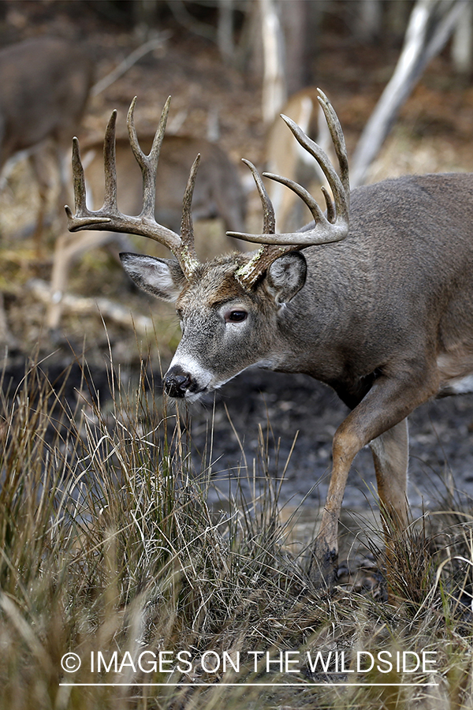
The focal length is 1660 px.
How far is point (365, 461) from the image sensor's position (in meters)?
13.1

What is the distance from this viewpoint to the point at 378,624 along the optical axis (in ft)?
24.1

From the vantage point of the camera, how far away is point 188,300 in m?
8.67

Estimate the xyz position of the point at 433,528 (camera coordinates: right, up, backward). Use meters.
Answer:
(1.20, -1.06, -10.15)

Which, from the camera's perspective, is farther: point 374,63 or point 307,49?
point 374,63

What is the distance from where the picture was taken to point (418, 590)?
7637 mm

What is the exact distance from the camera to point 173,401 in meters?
8.47

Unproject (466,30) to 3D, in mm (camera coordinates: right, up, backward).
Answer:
(6339, 8949, -45875)

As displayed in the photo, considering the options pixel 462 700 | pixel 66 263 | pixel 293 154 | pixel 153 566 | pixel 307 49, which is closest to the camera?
pixel 462 700

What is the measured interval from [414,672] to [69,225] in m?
3.39

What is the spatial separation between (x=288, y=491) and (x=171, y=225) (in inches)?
300

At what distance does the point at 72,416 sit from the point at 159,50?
3187 centimetres

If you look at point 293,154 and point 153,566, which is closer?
point 153,566

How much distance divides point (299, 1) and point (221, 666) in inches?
896

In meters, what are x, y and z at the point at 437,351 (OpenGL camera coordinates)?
(1.11, 0.02, -9.20)

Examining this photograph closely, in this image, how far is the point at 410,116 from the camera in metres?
34.8

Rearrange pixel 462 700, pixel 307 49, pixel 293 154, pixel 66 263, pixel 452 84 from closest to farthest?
pixel 462 700
pixel 66 263
pixel 293 154
pixel 307 49
pixel 452 84

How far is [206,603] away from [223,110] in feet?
88.3

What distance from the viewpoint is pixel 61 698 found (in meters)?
5.29

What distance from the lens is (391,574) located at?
7.80 m

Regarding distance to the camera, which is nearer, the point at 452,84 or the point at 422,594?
the point at 422,594

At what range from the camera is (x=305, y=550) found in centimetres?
870

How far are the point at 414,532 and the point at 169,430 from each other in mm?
5675
